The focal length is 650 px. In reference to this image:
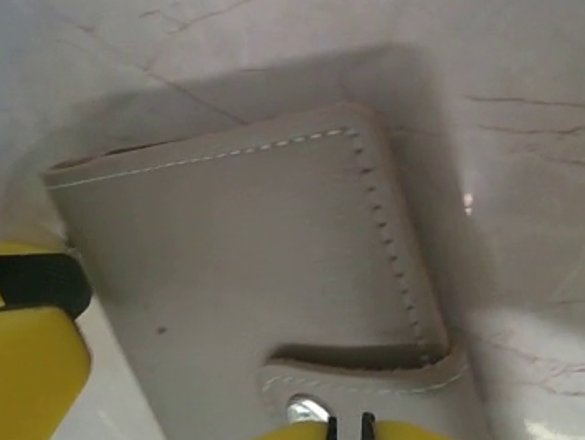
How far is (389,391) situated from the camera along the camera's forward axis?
0.343ft

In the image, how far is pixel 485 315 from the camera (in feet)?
0.353

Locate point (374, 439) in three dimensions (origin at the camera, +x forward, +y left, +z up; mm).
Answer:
(82, -10, -28)

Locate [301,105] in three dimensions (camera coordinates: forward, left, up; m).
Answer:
(0.109, -0.002, 0.019)

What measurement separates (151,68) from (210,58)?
1.5 centimetres

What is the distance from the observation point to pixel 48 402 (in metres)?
0.119

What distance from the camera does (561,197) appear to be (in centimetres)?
9.1

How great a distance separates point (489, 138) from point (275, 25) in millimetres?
39

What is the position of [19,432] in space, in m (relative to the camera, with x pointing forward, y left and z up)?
(0.113, 0.046, -0.036)

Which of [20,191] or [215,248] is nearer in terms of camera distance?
[215,248]

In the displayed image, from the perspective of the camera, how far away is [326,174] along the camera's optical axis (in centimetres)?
9.6

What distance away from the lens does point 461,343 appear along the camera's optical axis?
0.113m

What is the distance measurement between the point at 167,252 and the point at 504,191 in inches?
2.42

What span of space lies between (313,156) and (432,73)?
21 millimetres

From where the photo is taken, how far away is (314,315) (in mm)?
109

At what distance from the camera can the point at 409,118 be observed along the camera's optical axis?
0.099m

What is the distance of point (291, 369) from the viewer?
0.377ft

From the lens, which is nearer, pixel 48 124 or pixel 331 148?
pixel 331 148

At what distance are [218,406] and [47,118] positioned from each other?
74mm

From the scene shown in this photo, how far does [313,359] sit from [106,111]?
6.7 centimetres

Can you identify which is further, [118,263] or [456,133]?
[118,263]

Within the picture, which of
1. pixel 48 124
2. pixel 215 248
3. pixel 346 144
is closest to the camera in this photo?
pixel 346 144

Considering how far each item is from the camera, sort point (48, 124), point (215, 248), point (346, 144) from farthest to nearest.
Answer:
point (48, 124)
point (215, 248)
point (346, 144)
